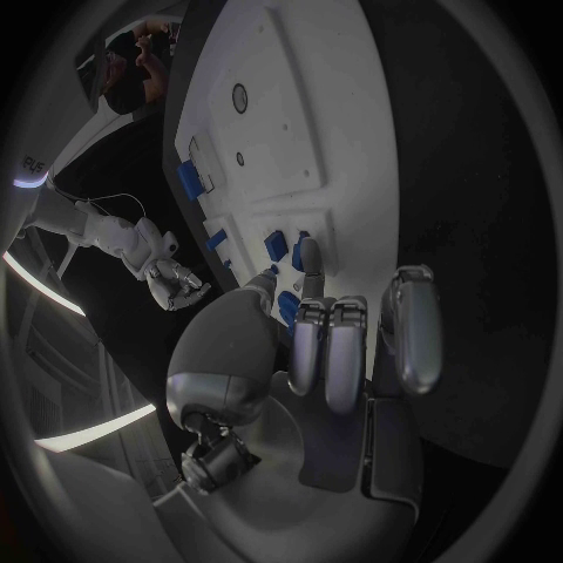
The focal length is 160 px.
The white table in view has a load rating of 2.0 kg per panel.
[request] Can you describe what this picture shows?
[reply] A wide-angle view shows a grey robotic hand reaching over a white table with white panels and small blue pieces, with another robot arm at the left and a person at the top left.
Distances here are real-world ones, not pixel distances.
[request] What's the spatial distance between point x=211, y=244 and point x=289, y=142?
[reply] 8.2 inches
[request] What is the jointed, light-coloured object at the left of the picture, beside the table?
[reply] It is a robot arm with a hand at its end.
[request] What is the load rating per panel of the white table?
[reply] 2.0 kg
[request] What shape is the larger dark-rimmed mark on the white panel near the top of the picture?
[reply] It is round, like a circle or slight oval.
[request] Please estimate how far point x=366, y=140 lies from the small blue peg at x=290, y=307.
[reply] 7.8 inches
